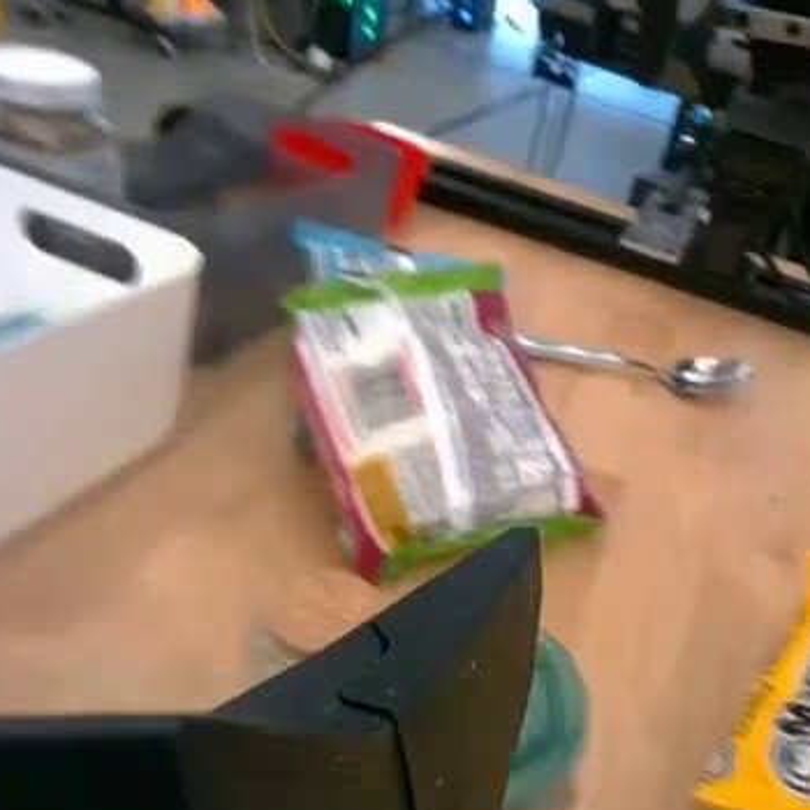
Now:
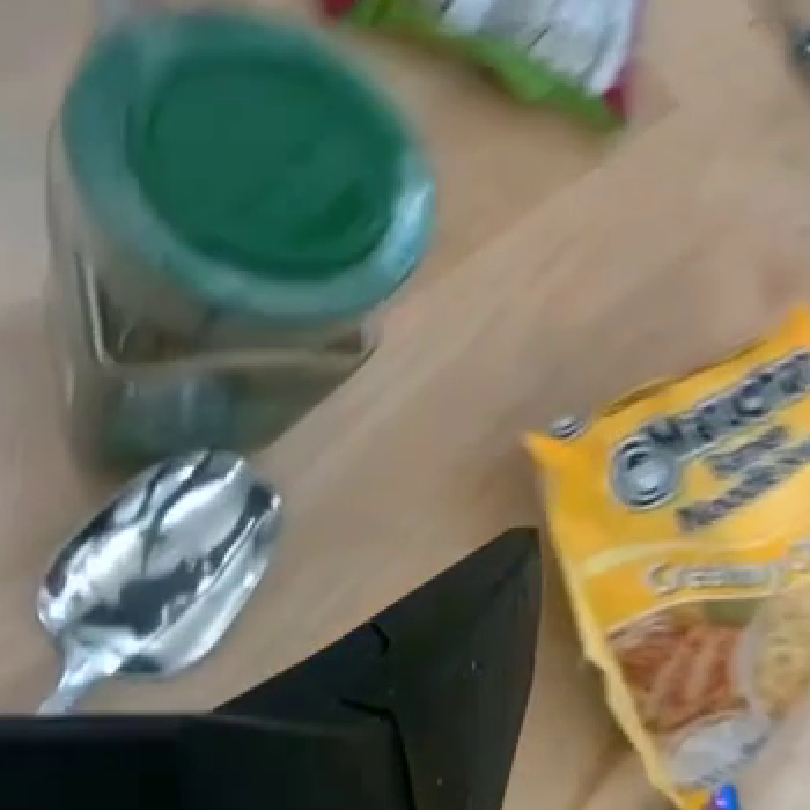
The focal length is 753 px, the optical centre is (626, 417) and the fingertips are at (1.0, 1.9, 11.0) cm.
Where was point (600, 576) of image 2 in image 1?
out of view
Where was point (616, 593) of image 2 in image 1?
out of view
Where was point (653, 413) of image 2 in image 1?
[775, 708]
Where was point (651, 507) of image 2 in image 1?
out of view
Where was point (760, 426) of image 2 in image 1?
out of view
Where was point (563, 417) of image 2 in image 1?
[711, 759]
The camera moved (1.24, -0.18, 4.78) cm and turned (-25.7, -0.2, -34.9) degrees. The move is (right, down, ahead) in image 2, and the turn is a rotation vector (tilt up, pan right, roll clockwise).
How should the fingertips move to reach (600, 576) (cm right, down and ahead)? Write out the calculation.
In image 1: out of view, so can't triangulate
Depth ≈ 20.6 cm
Right of the camera = (x − centre x) × depth ÷ focal length = (600 − 626) × 20.6 ÷ 753 = -0.7 cm
Down from the camera = (y − centre y) × depth ÷ focal length = (576 − 417) × 20.6 ÷ 753 = 4.3 cm
Offset = (right, down, depth) − fingertips = (-0.7, 4.3, 20.6) − (1.0, 1.9, 11.0) = (-1.7, 2.4, 9.6) cm
Is that point where the fingertips would close? no
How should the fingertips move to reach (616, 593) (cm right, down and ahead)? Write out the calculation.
In image 1: out of view, so can't triangulate
Depth ≈ 20.8 cm
Right of the camera = (x − centre x) × depth ÷ focal length = (616 − 626) × 20.8 ÷ 753 = -0.3 cm
Down from the camera = (y − centre y) × depth ÷ focal length = (593 − 417) × 20.8 ÷ 753 = 4.9 cm
Offset = (right, down, depth) − fingertips = (-0.3, 4.9, 20.8) − (1.0, 1.9, 11.0) = (-1.3, 3.0, 9.8) cm
Is that point where the fingertips would close? no
